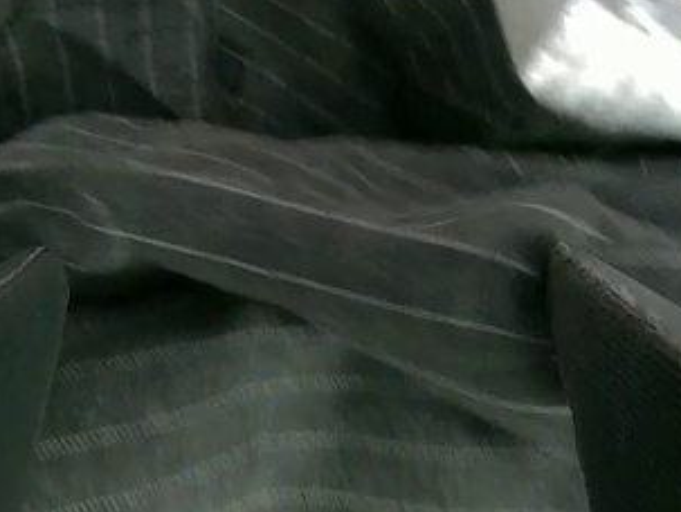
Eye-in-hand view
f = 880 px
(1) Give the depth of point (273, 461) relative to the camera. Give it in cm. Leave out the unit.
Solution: 16.6
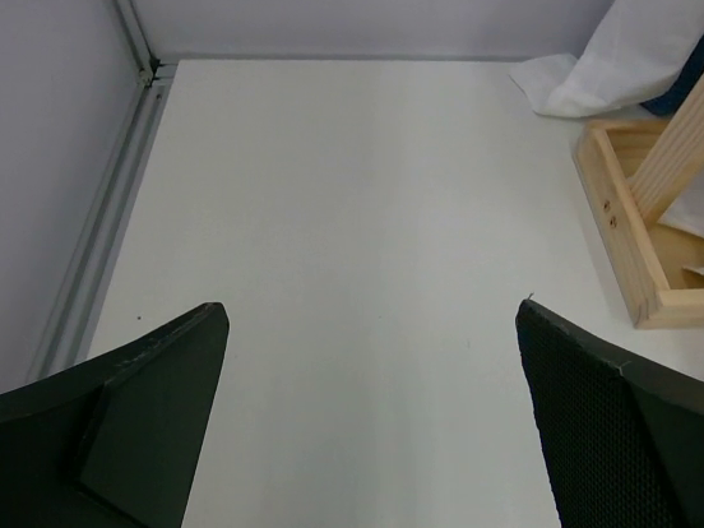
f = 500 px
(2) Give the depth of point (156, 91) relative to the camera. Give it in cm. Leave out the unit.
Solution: 69.1
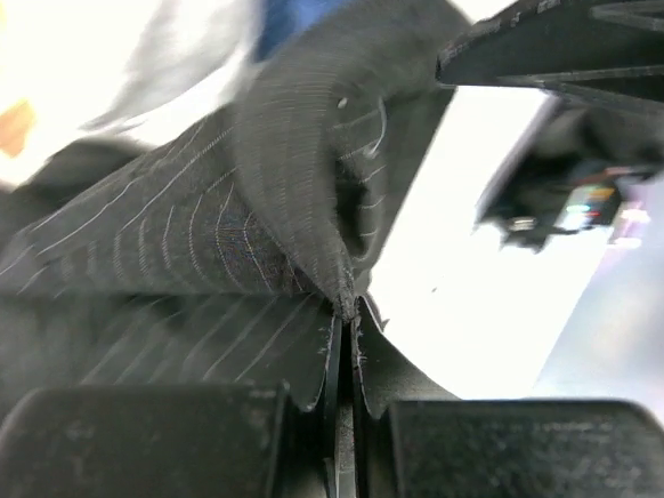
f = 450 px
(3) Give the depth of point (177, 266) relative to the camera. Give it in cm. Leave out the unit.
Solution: 18.0
